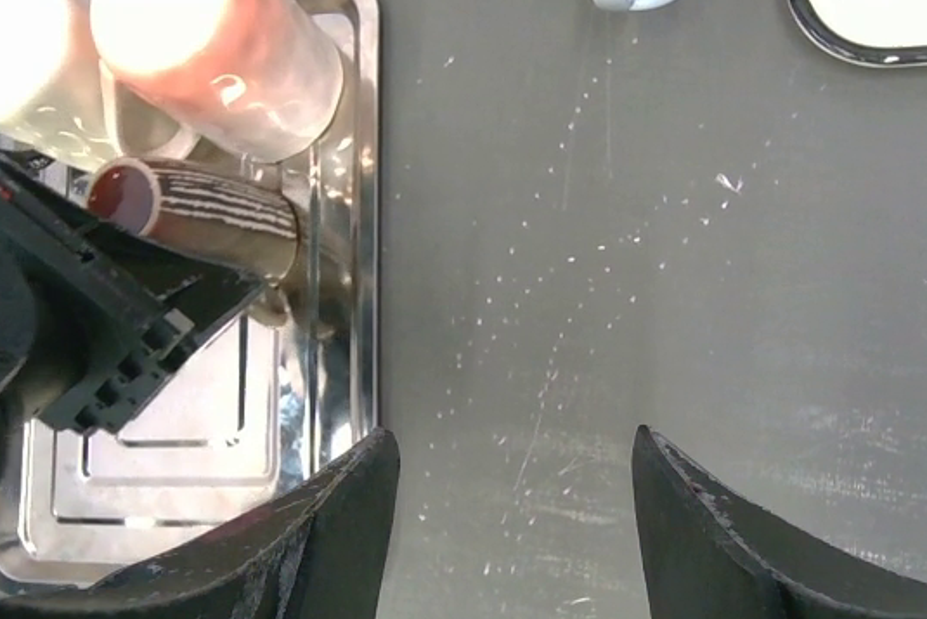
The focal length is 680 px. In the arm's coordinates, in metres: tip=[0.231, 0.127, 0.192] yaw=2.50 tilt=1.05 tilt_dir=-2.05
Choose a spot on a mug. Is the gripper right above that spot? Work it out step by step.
Mug: pixel (49, 96)
Going straight down, the gripper lands at: (619, 451)
Gap right in the picture ≈ -0.262 m
Gap up in the picture ≈ 0.167 m
Picture right, in the arm's axes = (cos(yaw), sin(yaw)) = (cos(2.50), sin(2.50)) = (-0.801, 0.598)
Picture up, in the arm's axes = (-sin(yaw), cos(yaw)) = (-0.598, -0.801)
Move = gap right × picture right + gap up × picture up = -0.262 × (-0.801, 0.598) + 0.167 × (-0.598, -0.801) = (0.110, -0.290) m
New position = tip + move = (0.231, 0.127) + (0.110, -0.290) = (0.341, -0.163) m
Length of the move = √(0.110² + (-0.290)²) = 0.310 m
Lined up (within 0.02 m)? 0.310 ≥ 0.02, so no
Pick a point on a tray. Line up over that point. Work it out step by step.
Tray: pixel (272, 399)
Going straight down, the gripper lands at: (619, 451)
Gap right in the picture ≈ -0.188 m
Gap up in the picture ≈ 0.027 m
Picture right, in the arm's axes = (cos(yaw), sin(yaw)) = (cos(2.50), sin(2.50)) = (-0.801, 0.598)
Picture up, in the arm's axes = (-sin(yaw), cos(yaw)) = (-0.598, -0.801)
Move = gap right × picture right + gap up × picture up = -0.188 × (-0.801, 0.598) + 0.027 × (-0.598, -0.801) = (0.134, -0.134) m
New position = tip + move = (0.231, 0.127) + (0.134, -0.134) = (0.365, -0.007) m
Length of the move = √(0.134² + (-0.134)²) = 0.190 m
Lined up before moving (within 0.02 m)? 0.190 ≥ 0.02, so no
